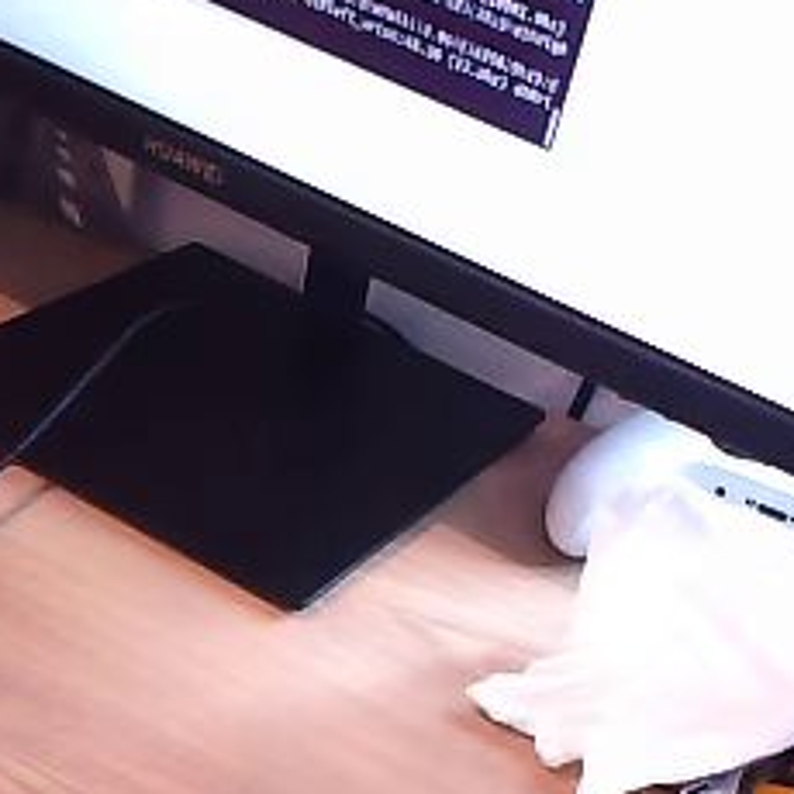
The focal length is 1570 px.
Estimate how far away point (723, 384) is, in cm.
45.8
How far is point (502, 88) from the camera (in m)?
0.45
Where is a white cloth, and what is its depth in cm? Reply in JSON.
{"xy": [723, 633], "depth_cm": 49.2}
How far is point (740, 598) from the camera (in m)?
0.49
